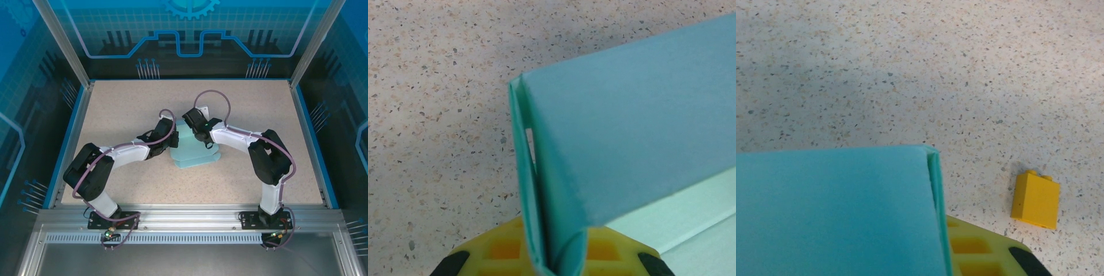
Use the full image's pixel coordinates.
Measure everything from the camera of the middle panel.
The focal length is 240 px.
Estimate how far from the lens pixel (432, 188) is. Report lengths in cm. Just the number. 15.3
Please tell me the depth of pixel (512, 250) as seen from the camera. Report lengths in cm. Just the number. 7.1
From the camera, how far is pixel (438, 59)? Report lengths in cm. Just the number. 18.2
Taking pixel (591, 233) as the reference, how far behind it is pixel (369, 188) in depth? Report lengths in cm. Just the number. 7.7
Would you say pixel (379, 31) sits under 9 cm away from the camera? No
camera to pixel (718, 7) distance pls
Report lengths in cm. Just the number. 24.5
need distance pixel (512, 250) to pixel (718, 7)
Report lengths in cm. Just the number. 30.4
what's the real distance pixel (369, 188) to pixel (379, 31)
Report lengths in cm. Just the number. 12.2
